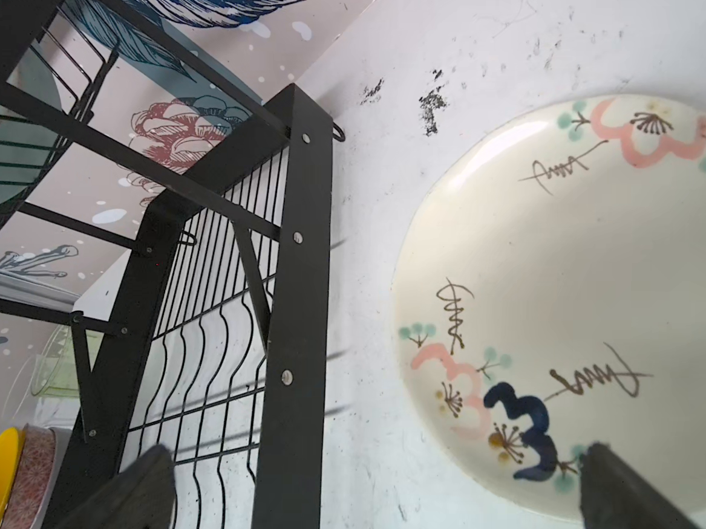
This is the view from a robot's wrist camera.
sideways offset the cream plate at (x=611, y=289) vs gripper
Answer:
4.5 in to the right.
The dish rack at (x=212, y=354) sits on which side of the fingers, left or right?
Answer:
Left.
What is the projected distance from the fingertips to the dish rack at (x=212, y=354) along the approach direction?
Answer:
9.2 in.
How far should the end effector advance along its axis to be level with the cream plate at (x=611, y=289)?
Answer:
3.9 in.
